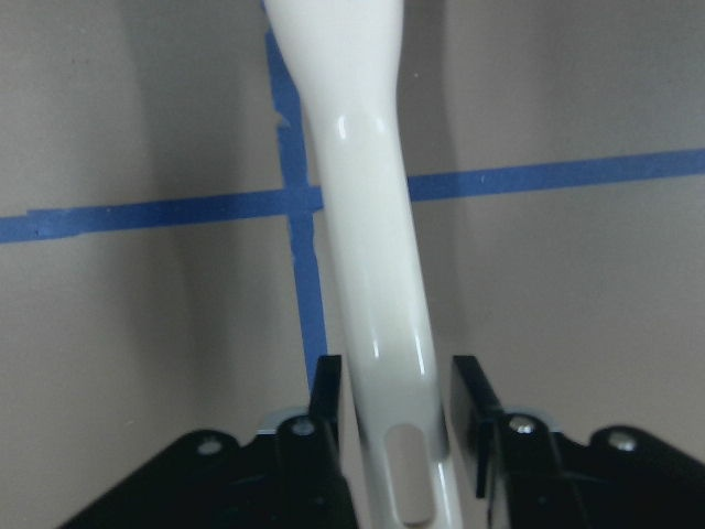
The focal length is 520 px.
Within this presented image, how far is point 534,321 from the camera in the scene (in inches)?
8.49

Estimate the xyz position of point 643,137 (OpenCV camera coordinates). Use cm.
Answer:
(10.8, -4.8, 19.7)

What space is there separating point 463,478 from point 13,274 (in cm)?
20.6

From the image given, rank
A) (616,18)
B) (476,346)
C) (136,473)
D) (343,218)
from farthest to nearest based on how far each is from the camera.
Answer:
(476,346) → (616,18) → (343,218) → (136,473)

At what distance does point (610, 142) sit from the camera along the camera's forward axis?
0.647ft

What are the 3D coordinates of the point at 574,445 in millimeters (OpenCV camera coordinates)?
(44, 38, 106)

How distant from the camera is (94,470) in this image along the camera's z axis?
8.92 inches

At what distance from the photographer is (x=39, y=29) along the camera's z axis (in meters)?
0.178

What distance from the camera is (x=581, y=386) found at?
225mm

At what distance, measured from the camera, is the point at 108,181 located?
193 mm

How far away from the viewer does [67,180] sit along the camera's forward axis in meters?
0.192

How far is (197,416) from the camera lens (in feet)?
0.726

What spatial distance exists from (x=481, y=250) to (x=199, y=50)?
129 millimetres

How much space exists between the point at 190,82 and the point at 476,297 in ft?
0.449

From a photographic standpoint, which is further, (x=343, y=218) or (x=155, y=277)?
(x=155, y=277)

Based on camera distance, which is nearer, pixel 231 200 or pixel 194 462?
pixel 194 462

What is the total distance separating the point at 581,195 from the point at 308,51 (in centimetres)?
12.5
